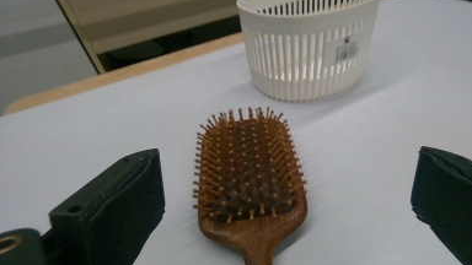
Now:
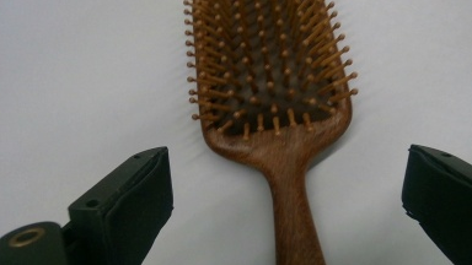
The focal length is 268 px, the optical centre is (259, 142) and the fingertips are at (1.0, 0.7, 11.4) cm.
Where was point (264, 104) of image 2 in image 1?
[244, 200]
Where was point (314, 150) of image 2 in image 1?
[279, 234]
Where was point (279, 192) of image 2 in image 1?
out of view
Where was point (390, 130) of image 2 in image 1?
[338, 224]
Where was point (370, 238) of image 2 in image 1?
out of view
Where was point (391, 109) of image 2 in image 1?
[338, 210]
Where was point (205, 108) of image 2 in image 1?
[203, 203]
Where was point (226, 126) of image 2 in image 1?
[216, 214]
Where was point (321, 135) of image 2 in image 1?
[284, 223]
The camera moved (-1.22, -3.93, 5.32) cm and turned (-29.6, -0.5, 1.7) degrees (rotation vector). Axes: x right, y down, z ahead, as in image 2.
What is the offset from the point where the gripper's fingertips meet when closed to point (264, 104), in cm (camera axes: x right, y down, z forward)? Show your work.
In image 1: (244, 200)
Lens distortion: small
With the camera's turn undone = (244, 200) rotated by (29.6, 0.5, -1.7) degrees = (246, 59)
Disparity in y = 59 - 104 = -45 px
Pixels from centre = 59 - 142 = -83 px
Depth = (focal length × move down - pixels from centre × move ahead) / disparity = (268 × (-3.93) - (-83) × 5.32) / (-45) = (-1053.24 - (-441.56)) / (-45) = -611.68 / (-45) = 13.6 cm
Right of the camera = (x - centre x) × depth / focal length = (264 - 259) × 13.6 / 268 = 0.3 cm
Down from the camera = (y - centre y) × depth / focal length = (104 - 142) × 13.6 / 268 = -1.9 cm
Offset = (right, down, depth) - fingertips = (0.3, -1.9, 13.6) - (1.0, 0.7, 11.4) = (-0.7, -2.6, 2.2) cm
Between the fingers? no
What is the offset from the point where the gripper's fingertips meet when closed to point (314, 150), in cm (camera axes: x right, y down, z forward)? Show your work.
In image 1: (279, 234)
Lens distortion: small
With the camera's turn undone = (279, 234) rotated by (29.6, 0.5, -1.7) degrees = (281, 91)
Disparity in y = 91 - 150 = -59 px
Pixels from centre = 91 - 142 = -51 px
Depth = (focal length × move down - pixels from centre × move ahead) / disparity = (268 × (-3.93) - (-51) × 5.32) / (-59) = (-1053.24 - (-271.32)) / (-59) = -781.92 / (-59) = 13.3 cm
Right of the camera = (x - centre x) × depth / focal length = (314 - 259) × 13.3 / 268 = 2.7 cm
Down from the camera = (y - centre y) × depth / focal length = (150 - 142) × 13.3 / 268 = 0.4 cm
Offset = (right, down, depth) - fingertips = (2.7, 0.4, 13.3) - (1.0, 0.7, 11.4) = (1.7, -0.3, 1.9) cm
Between the fingers? no
